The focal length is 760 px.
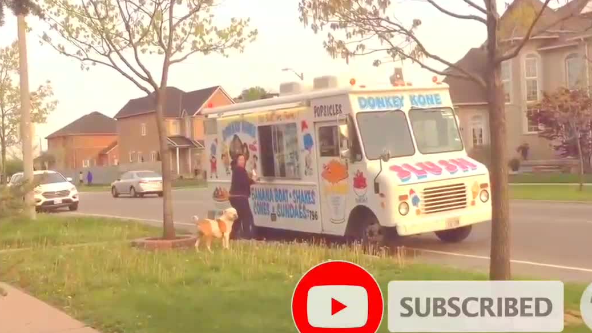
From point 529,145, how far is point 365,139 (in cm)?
2731

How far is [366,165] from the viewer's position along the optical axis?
11682 mm

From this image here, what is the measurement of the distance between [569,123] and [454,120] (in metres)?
19.8

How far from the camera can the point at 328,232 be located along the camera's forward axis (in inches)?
494

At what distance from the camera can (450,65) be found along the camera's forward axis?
6487 millimetres

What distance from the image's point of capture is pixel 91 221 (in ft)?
60.7

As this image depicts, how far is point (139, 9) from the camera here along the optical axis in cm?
1335

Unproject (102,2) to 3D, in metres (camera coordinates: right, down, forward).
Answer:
(-3.39, -2.87, 13.35)

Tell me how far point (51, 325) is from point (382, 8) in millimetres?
4468

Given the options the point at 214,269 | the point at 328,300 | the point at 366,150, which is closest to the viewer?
the point at 328,300

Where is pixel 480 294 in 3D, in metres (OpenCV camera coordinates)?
(1.23, 0.85, 5.05)

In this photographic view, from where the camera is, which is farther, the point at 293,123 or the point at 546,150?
the point at 546,150

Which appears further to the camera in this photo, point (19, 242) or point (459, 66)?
point (19, 242)

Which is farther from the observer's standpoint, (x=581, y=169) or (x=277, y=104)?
(x=581, y=169)

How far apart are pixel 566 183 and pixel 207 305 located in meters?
25.3

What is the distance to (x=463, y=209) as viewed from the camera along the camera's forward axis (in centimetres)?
1197

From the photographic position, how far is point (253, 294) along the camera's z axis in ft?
26.1

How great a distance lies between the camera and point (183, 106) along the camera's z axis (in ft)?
183

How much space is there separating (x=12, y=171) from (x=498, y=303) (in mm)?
39557

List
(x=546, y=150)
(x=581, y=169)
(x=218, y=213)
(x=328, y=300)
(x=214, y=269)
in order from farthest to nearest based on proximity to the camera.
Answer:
(x=546, y=150) > (x=581, y=169) > (x=218, y=213) > (x=214, y=269) > (x=328, y=300)

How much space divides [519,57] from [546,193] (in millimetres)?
9661

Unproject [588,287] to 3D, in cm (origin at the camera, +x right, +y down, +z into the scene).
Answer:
(215, 89, 554)

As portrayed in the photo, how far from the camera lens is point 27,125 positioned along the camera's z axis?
19.0 metres
